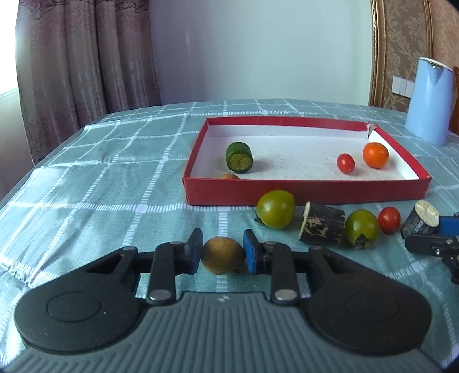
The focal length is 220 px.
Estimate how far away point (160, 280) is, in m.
0.07
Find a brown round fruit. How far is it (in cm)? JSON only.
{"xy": [222, 255], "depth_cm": 12.9}
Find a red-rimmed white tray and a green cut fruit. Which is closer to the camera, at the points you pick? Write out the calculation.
Red-rimmed white tray: pixel (295, 152), depth ≈ 30.5 cm
Green cut fruit: pixel (239, 161), depth ≈ 25.4 cm
Comparison: 25.4 < 30.5
Answer: green cut fruit
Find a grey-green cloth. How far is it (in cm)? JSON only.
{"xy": [110, 190], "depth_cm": 24.8}
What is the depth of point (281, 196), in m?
0.18
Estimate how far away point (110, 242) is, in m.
0.18
